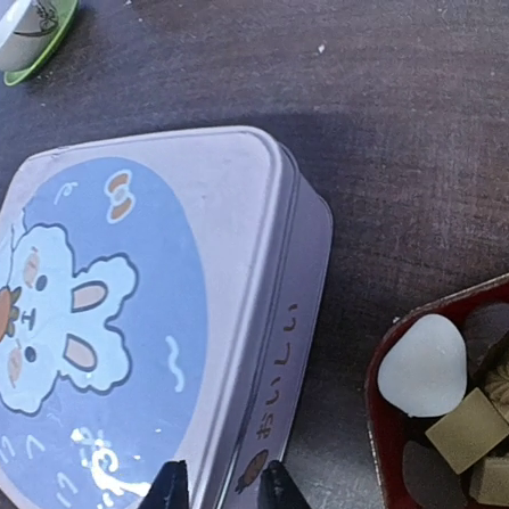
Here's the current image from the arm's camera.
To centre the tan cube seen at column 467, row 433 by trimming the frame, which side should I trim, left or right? left
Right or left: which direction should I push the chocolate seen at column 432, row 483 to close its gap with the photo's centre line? left
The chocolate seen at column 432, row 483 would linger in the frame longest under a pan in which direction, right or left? right
